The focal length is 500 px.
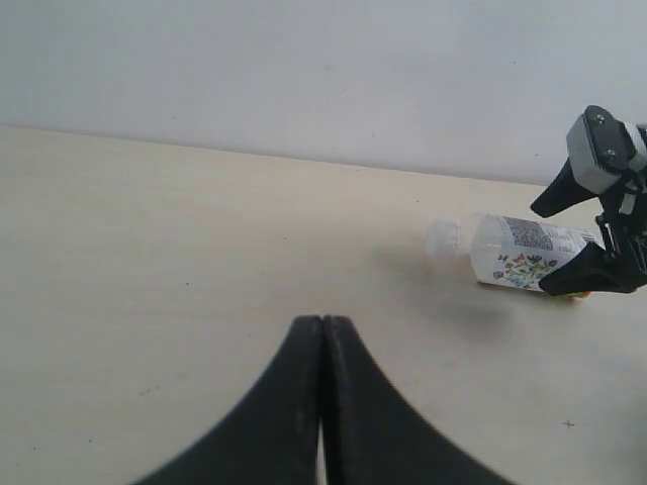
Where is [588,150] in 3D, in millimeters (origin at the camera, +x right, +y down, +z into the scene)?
(195, -51, 366)

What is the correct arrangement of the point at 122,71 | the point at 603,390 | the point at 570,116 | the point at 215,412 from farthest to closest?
the point at 570,116 > the point at 122,71 > the point at 603,390 > the point at 215,412

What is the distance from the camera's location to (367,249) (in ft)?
1.72

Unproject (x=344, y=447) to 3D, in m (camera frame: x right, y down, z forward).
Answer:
(0.003, 0.031, 0.068)

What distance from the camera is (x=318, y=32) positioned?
1.832ft

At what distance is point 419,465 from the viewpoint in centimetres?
6.2

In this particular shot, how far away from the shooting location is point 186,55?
21.72 inches

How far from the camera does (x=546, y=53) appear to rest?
0.62 m

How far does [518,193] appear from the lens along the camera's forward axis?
0.71m

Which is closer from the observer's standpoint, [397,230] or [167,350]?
[167,350]

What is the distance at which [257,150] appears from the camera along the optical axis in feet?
2.10

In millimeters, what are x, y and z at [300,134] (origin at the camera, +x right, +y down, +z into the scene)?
(-27, -109, 636)

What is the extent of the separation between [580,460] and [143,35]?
1.825ft

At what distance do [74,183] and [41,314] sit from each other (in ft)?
0.59

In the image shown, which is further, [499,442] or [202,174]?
[202,174]

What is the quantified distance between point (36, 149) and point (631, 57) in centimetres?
72.2

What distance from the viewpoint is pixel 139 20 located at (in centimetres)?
52.3

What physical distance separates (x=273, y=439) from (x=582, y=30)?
677 mm

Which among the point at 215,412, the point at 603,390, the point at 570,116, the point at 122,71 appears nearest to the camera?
the point at 215,412

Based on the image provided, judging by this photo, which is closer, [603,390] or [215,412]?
[215,412]

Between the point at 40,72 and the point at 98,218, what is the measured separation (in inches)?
7.61

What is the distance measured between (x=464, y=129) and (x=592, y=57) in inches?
6.87

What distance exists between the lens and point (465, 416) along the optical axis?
38.0 cm
